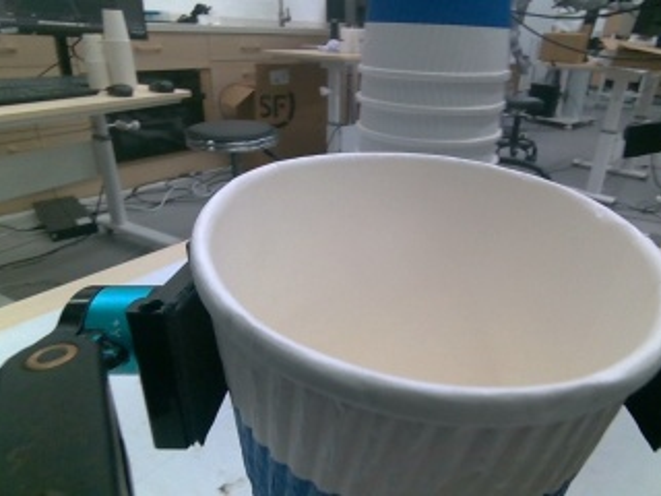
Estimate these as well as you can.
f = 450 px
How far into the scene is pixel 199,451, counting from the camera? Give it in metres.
~0.27 m
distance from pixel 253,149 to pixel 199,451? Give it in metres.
~1.38 m
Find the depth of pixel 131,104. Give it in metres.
~1.49 m
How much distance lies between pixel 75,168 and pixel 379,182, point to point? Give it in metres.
~2.05 m
